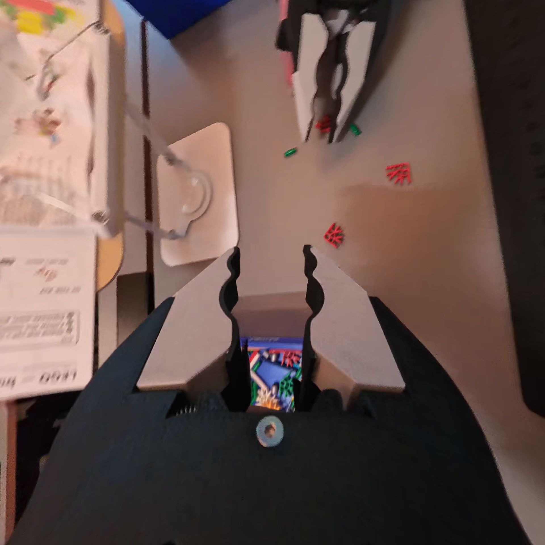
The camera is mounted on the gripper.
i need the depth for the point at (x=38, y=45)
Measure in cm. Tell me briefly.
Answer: I'd estimate 21.5 cm.
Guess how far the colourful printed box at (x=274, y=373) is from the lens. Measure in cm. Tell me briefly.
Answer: 31.8 cm.
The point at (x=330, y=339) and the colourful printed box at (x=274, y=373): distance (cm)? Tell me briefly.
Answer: Straight line: 27.1 cm.
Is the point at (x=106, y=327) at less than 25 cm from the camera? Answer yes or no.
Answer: No.
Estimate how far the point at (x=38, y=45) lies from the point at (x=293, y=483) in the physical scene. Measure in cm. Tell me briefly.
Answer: Straight line: 37.9 cm.
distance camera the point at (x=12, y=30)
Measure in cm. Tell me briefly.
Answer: 21.2 cm from the camera.
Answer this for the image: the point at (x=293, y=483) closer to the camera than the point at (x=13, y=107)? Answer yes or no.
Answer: Yes.
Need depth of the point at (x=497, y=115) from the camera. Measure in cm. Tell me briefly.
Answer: About 22.2 cm.
